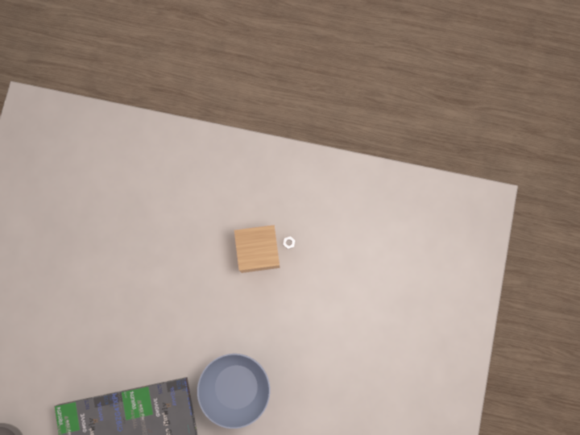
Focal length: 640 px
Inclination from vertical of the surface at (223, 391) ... 90°
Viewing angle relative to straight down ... 9°
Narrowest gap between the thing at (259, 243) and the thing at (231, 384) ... 114 mm
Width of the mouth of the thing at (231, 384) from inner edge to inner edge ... 97 mm
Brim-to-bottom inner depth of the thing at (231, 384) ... 45 mm
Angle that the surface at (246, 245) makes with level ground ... 0°
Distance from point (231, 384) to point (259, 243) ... 209 mm
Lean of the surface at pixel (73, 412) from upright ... 90°
